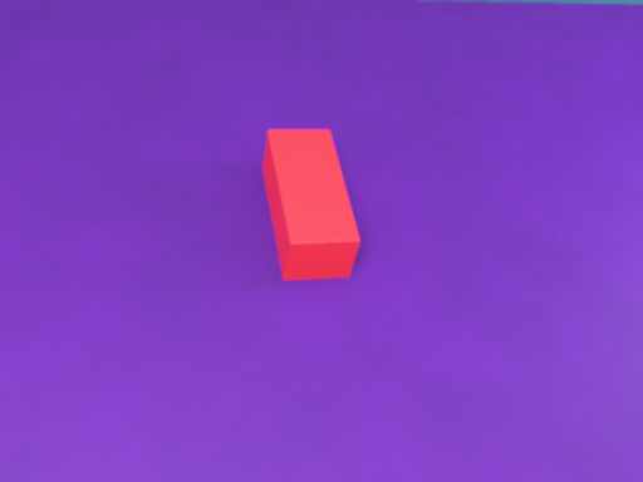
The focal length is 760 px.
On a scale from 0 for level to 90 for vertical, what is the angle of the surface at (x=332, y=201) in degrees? 0
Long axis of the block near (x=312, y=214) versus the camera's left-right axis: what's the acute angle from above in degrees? 79
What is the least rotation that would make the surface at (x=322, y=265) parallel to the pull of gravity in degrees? 0
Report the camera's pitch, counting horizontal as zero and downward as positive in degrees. 49
